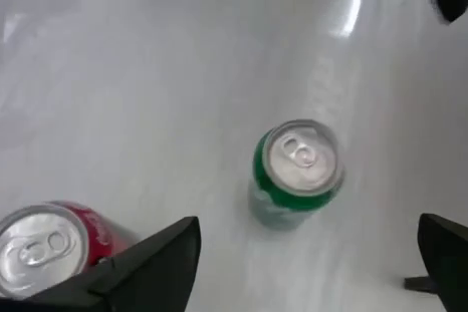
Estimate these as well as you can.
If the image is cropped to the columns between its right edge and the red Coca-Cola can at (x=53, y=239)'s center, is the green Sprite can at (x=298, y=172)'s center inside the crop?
Yes

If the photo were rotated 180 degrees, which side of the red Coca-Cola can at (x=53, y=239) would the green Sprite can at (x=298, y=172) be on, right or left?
Left

